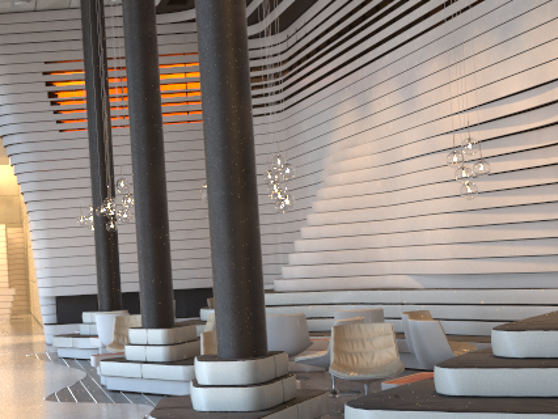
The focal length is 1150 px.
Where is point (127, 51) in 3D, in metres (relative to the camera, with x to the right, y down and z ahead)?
(-1.69, -1.76, 12.82)

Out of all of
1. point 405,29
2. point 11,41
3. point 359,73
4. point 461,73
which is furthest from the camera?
point 11,41

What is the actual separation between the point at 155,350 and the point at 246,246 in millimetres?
4356

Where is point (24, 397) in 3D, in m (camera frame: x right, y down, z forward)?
(-2.87, 2.12, 12.77)

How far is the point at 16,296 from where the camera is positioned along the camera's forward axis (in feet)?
128

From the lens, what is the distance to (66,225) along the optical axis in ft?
69.3

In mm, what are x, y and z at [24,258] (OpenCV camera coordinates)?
(-8770, 1697, 39118)

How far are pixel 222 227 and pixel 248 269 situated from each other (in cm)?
36

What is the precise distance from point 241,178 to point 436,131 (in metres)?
5.70

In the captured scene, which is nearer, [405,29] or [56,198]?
[405,29]

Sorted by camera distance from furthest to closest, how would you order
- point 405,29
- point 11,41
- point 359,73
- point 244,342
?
point 11,41, point 359,73, point 405,29, point 244,342

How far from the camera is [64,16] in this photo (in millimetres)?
20815

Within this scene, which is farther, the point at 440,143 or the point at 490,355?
the point at 440,143

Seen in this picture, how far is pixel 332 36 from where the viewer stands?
17742mm

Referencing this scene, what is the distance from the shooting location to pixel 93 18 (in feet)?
59.1

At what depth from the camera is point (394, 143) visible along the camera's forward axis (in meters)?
15.0

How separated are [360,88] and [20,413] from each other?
7159 mm

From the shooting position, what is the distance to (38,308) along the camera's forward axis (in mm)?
29215

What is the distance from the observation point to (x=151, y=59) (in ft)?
42.0

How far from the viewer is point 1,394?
13.1 metres

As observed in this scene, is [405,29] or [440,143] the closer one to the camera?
[440,143]

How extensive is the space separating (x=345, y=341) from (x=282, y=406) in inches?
95.2

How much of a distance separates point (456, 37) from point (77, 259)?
10293 millimetres
